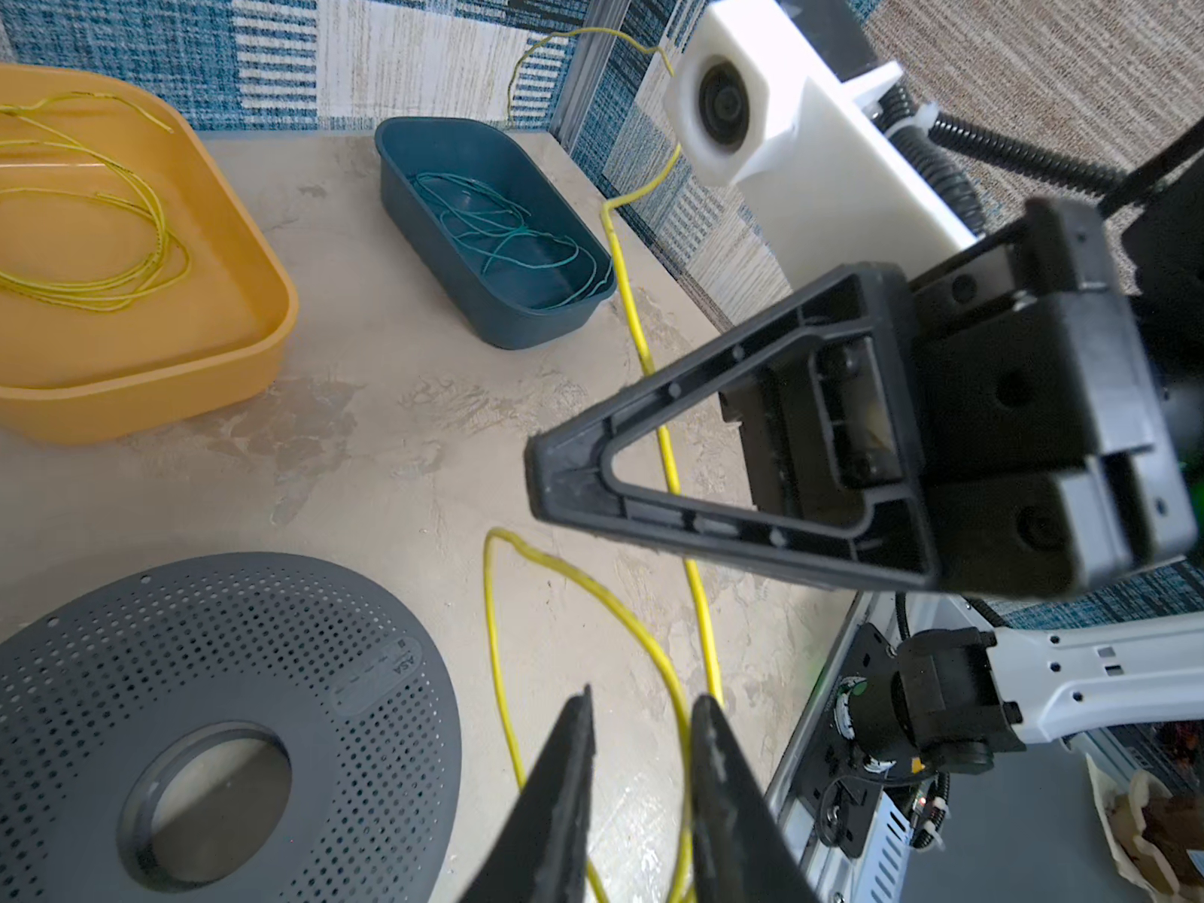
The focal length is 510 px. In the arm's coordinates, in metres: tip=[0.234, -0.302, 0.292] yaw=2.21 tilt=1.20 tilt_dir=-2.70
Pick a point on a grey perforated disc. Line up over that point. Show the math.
Grey perforated disc: at (278, 644)
Spot straight below the gripper: (431, 823)
Offset right in the picture ≈ -0.087 m
Offset up in the picture ≈ 0.064 m
Picture right, in the arm's axes = (cos(yaw), sin(yaw)) = (cos(2.21), sin(2.21)) = (-0.597, 0.803)
Picture up, in the arm's axes = (-sin(yaw), cos(yaw)) = (-0.803, -0.597)
Move = offset right * picture right + offset up * picture up = -0.087 * (-0.597, 0.803) + 0.064 * (-0.803, -0.597) = (0.001, -0.108) m
New position = tip + move = (0.234, -0.302) + (0.001, -0.108) = (0.235, -0.410) m
Length of the move = sqrt(0.001^2 + (-0.108)^2) = 0.108 m
Lined up before moving (within 0.02 m)? 0.108 >= 0.02, so no
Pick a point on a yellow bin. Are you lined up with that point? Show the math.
Yellow bin: at (148, 346)
Spot straight below the gripper: (431, 823)
Offset right in the picture ≈ -0.236 m
Offset up in the picture ≈ 0.241 m
Picture right, in the arm's axes = (cos(yaw), sin(yaw)) = (cos(2.21), sin(2.21)) = (-0.597, 0.803)
Picture up, in the arm's axes = (-sin(yaw), cos(yaw)) = (-0.803, -0.597)
Move = offset right * picture right + offset up * picture up = -0.236 * (-0.597, 0.803) + 0.241 * (-0.803, -0.597) = (-0.053, -0.333) m
New position = tip + move = (0.234, -0.302) + (-0.053, -0.333) = (0.181, -0.635) m
Length of the move = sqrt((-0.053)^2 + (-0.333)^2) = 0.337 m
Lined up (within 0.02 m)? 0.337 >= 0.02, so no
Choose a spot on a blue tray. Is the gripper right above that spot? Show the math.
Blue tray: at (519, 324)
Spot straight below the gripper: (431, 823)
Offset right in the picture ≈ -0.009 m (as if seen from straight overhead; perspective puts the point's pixel right of the landing spot)
Offset up in the picture ≈ 0.345 m
Picture right, in the arm's axes = (cos(yaw), sin(yaw)) = (cos(2.21), sin(2.21)) = (-0.597, 0.803)
Picture up, in the arm's axes = (-sin(yaw), cos(yaw)) = (-0.803, -0.597)
Move = offset right * picture right + offset up * picture up = -0.009 * (-0.597, 0.803) + 0.345 * (-0.803, -0.597) = (-0.272, -0.213) m
New position = tip + move = (0.234, -0.302) + (-0.272, -0.213) = (-0.038, -0.515) m
Length of the move = sqrt((-0.272)^2 + (-0.213)^2) = 0.345 m
Lined up (within 0.02 m)? 0.345 >= 0.02, so no
